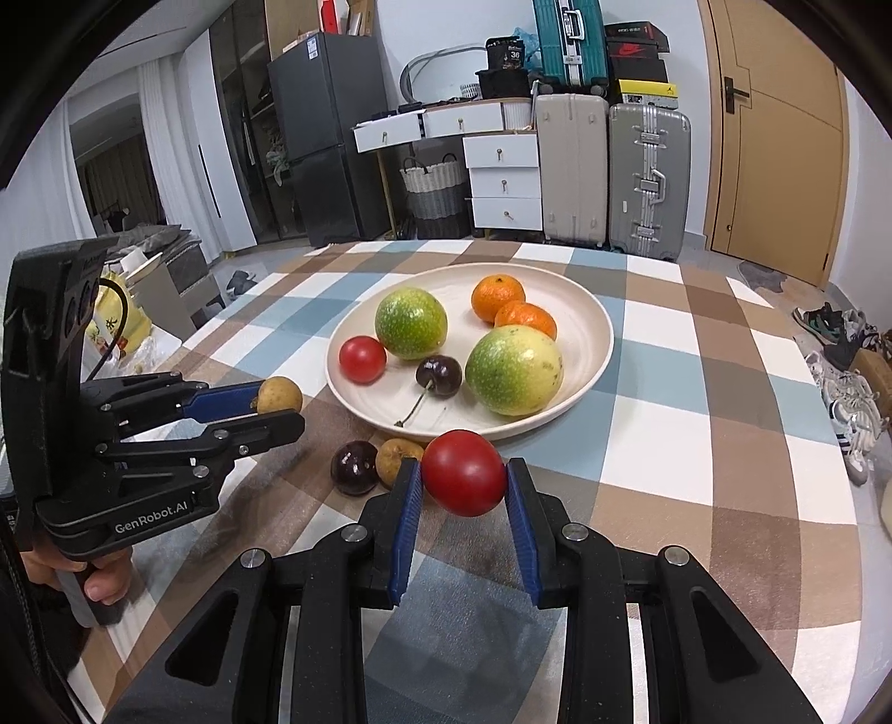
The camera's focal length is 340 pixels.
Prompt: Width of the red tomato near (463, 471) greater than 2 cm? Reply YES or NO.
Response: YES

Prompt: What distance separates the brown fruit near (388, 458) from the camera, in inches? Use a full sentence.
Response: Seen from the camera, the brown fruit near (388, 458) lies at a depth of 6.2 in.

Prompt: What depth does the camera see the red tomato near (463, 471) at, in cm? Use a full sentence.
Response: The z-distance from the camera to the red tomato near (463, 471) is 11.0 cm.

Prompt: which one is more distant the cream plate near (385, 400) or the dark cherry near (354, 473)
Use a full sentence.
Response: Between the cream plate near (385, 400) and the dark cherry near (354, 473), the greater distance from the camera belongs to the cream plate.

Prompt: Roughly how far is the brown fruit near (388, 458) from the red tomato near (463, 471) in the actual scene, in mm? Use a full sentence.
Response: The Euclidean distance from the brown fruit near (388, 458) to the red tomato near (463, 471) measures 59 mm.

